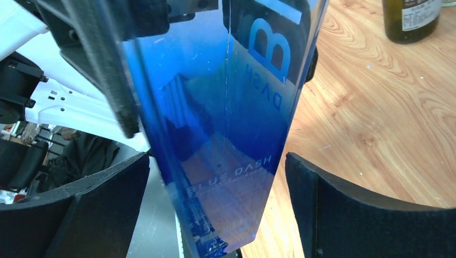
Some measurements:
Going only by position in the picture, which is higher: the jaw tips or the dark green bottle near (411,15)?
the dark green bottle near (411,15)
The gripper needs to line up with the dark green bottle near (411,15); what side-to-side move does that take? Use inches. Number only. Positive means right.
+11.4
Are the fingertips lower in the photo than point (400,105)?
yes
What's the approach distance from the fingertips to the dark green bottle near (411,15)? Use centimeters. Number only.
27.8
